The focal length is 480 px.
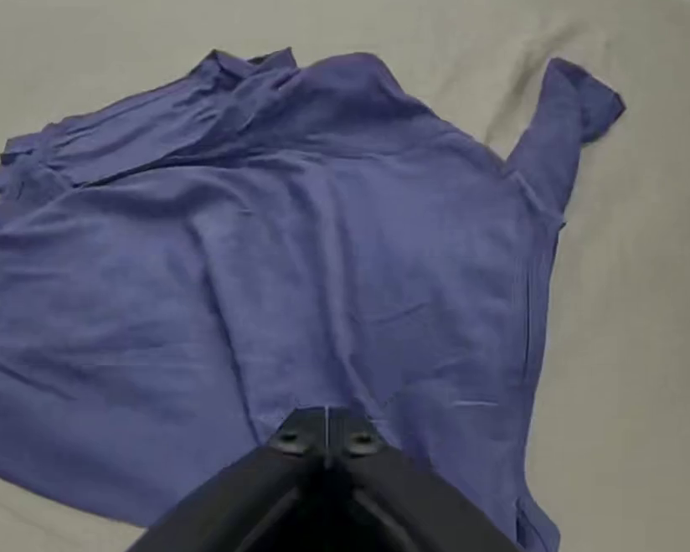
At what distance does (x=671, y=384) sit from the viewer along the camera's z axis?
0.250 meters

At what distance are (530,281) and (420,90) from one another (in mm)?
227

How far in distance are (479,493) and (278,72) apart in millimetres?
345

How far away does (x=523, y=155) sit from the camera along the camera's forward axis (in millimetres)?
354

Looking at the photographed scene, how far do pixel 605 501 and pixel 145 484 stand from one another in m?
0.237

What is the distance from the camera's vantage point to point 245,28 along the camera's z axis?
49.7 centimetres

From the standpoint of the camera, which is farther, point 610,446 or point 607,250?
point 607,250

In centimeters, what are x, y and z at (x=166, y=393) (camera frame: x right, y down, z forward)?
(-9.5, 6.5, 24.1)

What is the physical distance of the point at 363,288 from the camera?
27.8 centimetres

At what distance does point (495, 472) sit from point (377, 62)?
318 millimetres

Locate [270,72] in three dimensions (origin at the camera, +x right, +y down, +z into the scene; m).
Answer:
(-0.064, -0.174, 0.379)

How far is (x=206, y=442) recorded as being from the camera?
0.228 meters

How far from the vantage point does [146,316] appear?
0.268 metres

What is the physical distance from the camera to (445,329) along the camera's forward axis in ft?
0.862

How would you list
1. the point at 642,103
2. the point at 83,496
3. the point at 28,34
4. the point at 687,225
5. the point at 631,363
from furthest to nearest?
the point at 28,34 > the point at 642,103 > the point at 687,225 > the point at 631,363 > the point at 83,496

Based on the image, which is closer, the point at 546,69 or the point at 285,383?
the point at 285,383

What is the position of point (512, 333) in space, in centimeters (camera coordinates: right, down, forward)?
(9.6, 3.5, 26.4)

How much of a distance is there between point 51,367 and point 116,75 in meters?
0.347

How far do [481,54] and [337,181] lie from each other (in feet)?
0.866

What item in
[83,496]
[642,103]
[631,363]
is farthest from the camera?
[642,103]

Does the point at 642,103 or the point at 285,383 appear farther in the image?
the point at 642,103

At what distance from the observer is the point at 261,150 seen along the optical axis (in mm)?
351

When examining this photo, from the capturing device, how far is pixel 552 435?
23.9cm
